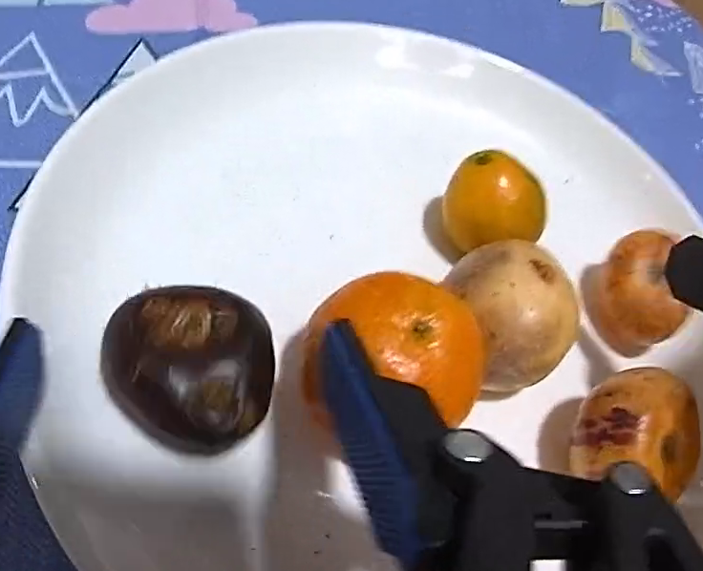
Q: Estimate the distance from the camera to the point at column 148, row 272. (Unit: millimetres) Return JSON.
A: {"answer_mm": 168}
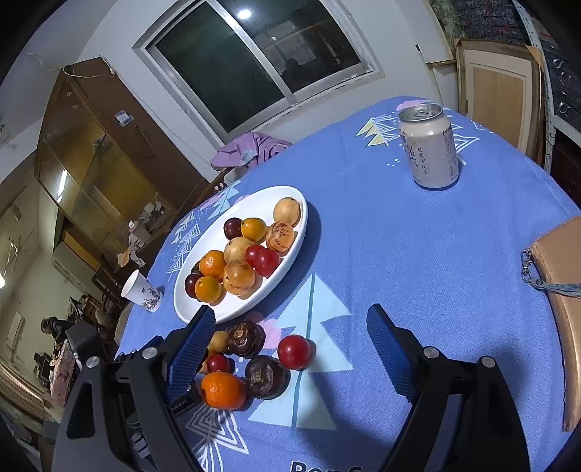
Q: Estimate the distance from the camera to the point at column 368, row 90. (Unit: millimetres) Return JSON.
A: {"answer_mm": 996}
